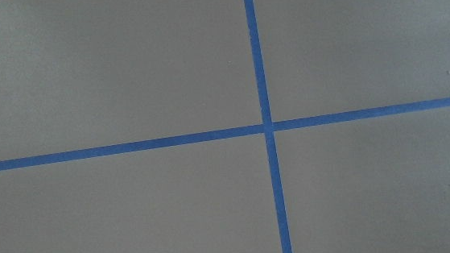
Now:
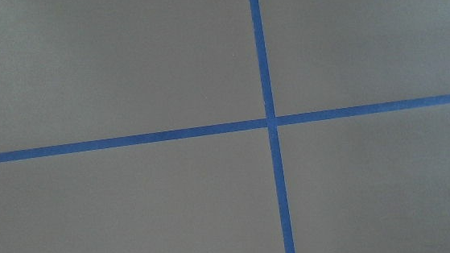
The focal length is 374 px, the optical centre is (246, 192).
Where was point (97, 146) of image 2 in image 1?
[96, 153]
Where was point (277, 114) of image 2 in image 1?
[273, 120]
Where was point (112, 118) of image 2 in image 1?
[110, 126]
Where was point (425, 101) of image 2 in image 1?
[420, 105]
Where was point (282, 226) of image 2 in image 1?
[279, 230]
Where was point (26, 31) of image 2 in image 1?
[25, 41]
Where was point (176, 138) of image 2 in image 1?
[174, 144]
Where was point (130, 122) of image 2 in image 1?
[128, 130]
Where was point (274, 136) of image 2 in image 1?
[271, 142]
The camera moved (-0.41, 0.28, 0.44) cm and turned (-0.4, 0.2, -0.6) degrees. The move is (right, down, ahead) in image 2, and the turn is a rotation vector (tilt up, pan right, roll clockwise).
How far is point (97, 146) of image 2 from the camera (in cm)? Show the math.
Same point in image 1: (96, 153)
Lens distortion: small
With the camera's turn undone = (96, 153) rotated by (0.4, -0.2, 0.6) degrees = (95, 149)
Shift in y = 149 - 146 = 3 px, too small to triangulate
Estimated depth ≈ 39.5 cm
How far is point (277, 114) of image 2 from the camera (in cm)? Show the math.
Same point in image 1: (273, 120)
Lens distortion: small
With the camera's turn undone = (273, 120) rotated by (0.4, -0.2, 0.6) degrees = (272, 118)
Shift in x = 272 - 277 = -5 px, too small to triangulate
Estimated depth ≈ 40.1 cm
